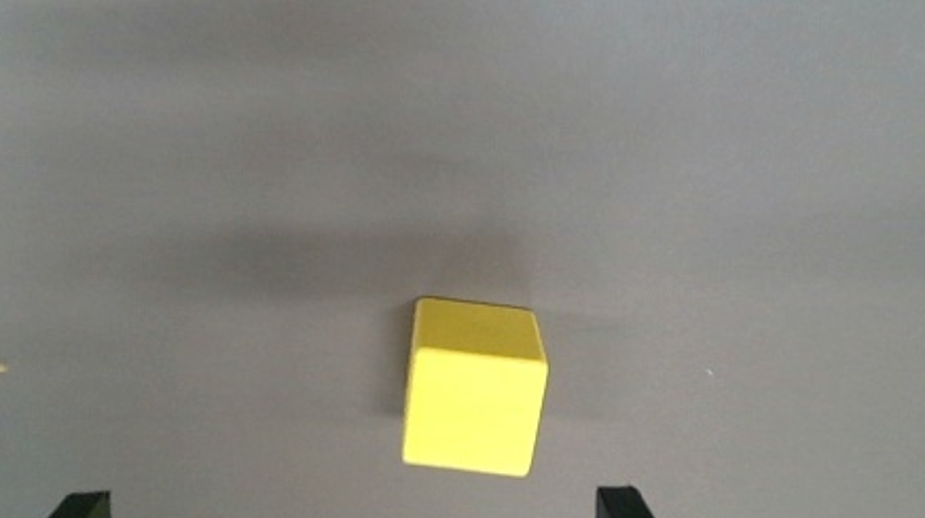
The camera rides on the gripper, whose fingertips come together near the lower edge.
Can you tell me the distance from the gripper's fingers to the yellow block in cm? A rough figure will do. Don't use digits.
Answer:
twelve centimetres
